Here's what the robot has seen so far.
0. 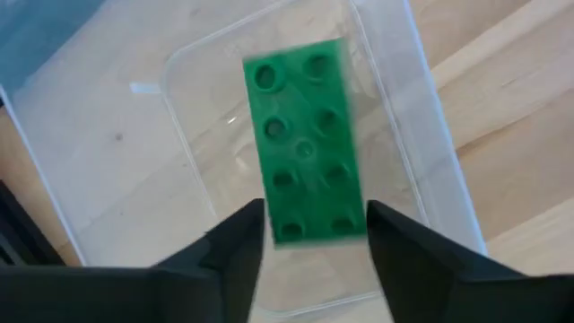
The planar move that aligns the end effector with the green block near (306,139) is 0.5 centimetres left and 3.0 centimetres up.
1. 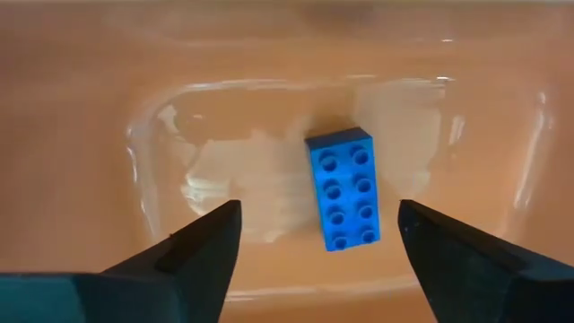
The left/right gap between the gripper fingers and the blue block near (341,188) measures 1.9 centimetres right.
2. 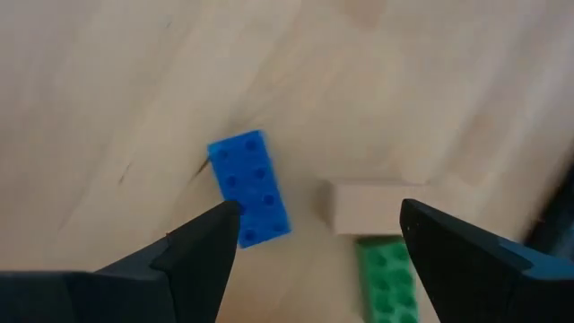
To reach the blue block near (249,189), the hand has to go left.
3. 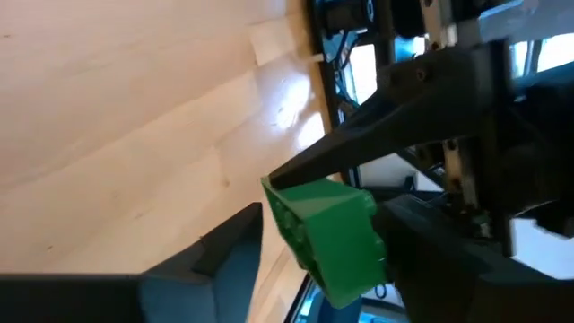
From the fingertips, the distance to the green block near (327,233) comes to 2.3 centimetres.
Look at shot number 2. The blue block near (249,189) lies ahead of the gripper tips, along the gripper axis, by 5.4 centimetres.
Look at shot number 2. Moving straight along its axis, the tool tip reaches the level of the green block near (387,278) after 6.0 centimetres.
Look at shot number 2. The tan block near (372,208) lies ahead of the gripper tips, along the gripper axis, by 6.4 centimetres.
